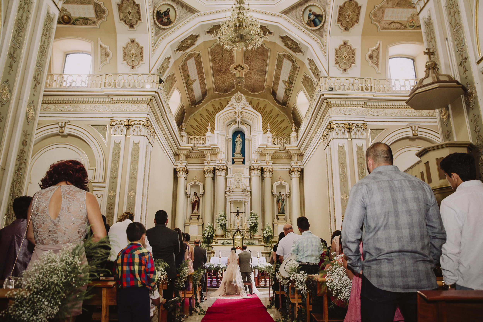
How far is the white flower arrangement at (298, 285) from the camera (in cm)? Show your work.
Endpoints: (303, 271), (303, 296)
Physical span ≈ 33.6 cm
Span in pixels = 296 − 271 = 25 px
Focal length ≈ 330 px
Depth = focal length × physical span / span in pixels = 330 × 33.6 / 25 = 443.5 cm
